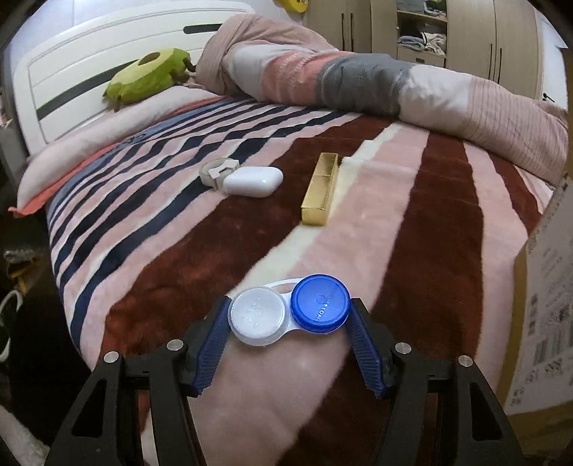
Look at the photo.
nearer of the green avocado plush at (149, 77) and the white earbud case at (253, 181) ... the white earbud case
nearer of the spot at pixel (200, 237) and the spot at pixel (324, 414) ... the spot at pixel (324, 414)
nearer of the long gold box at (320, 189) and the spot at pixel (171, 165) ... the long gold box at (320, 189)
nearer of the striped blanket at (436, 221) and the spot at pixel (261, 292) ... the spot at pixel (261, 292)
nearer of the spot at pixel (232, 121) and the spot at pixel (110, 210) ... the spot at pixel (110, 210)
the long gold box at (320, 189) → the white earbud case at (253, 181) length ... 0.06 meters
